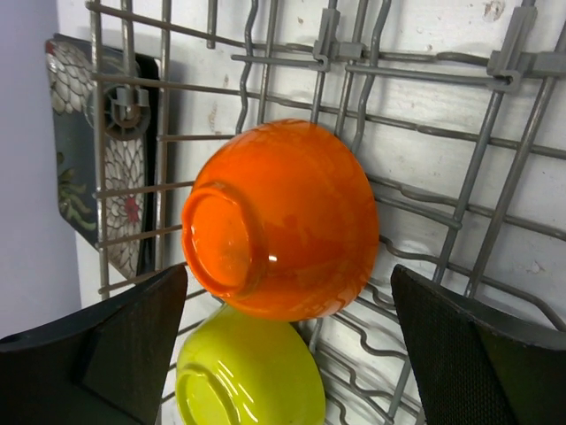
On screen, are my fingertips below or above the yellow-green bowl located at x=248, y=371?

Above

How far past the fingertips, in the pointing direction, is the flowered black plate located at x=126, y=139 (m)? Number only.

0.07

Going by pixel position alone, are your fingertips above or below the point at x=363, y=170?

Below

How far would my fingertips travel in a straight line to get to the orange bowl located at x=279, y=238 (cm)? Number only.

1

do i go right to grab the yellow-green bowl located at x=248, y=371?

No

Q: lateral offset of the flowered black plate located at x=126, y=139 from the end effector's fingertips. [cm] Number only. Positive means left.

+9

